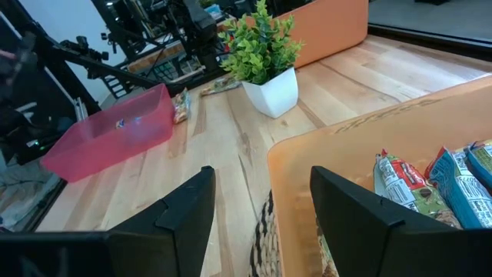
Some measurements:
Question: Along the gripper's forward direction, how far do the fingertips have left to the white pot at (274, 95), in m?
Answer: approx. 0.286 m

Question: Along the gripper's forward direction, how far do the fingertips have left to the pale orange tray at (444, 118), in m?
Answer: approx. 0.110 m

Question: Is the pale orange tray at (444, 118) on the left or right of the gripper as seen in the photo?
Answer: right

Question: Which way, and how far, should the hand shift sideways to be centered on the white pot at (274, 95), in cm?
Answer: 3.4 cm to the right

